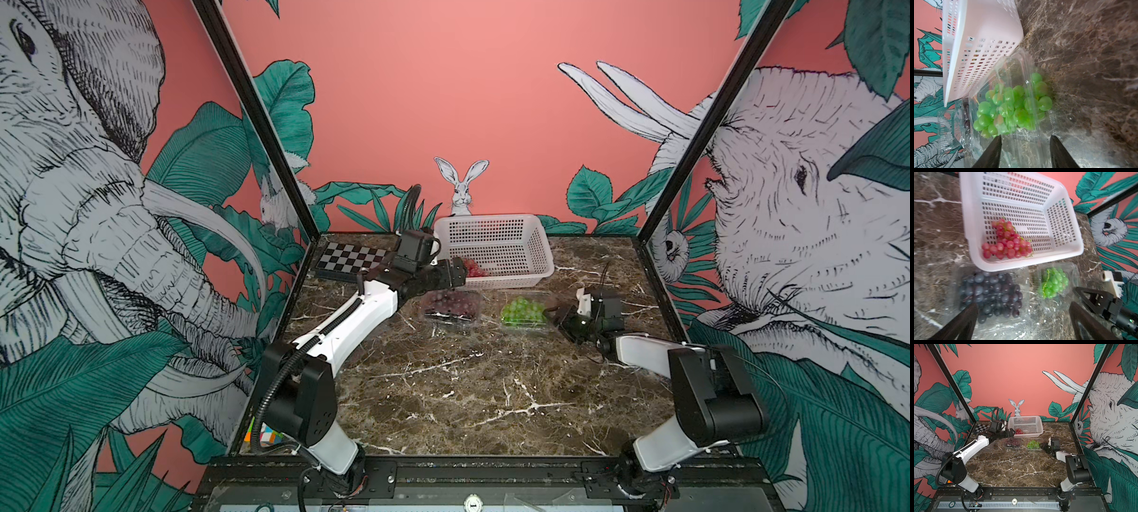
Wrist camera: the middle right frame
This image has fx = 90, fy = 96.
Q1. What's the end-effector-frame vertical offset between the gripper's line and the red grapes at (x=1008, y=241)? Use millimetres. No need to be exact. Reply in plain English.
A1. In the wrist camera image, the vertical offset of the red grapes at (x=1008, y=241) from the gripper's pointing line is 3mm up.

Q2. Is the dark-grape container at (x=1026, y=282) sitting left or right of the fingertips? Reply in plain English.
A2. Horizontally, the dark-grape container at (x=1026, y=282) is offset from the gripper to the right.

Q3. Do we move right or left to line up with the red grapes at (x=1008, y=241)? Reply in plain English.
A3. To bring the tool in line with the red grapes at (x=1008, y=241), nudge it left.

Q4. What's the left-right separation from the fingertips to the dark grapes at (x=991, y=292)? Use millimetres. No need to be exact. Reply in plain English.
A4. The sideways correction needed to align the end effector with the dark grapes at (x=991, y=292) is 67mm to the left.

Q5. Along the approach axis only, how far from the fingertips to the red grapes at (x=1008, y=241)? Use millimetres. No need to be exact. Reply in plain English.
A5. The axial distance from the jaws to the red grapes at (x=1008, y=241) is 168mm.

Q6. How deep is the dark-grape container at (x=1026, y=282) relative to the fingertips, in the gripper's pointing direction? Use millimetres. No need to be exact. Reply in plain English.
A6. Only counting the approach direction, the dark-grape container at (x=1026, y=282) is forward of the fingertip plane by 176mm.

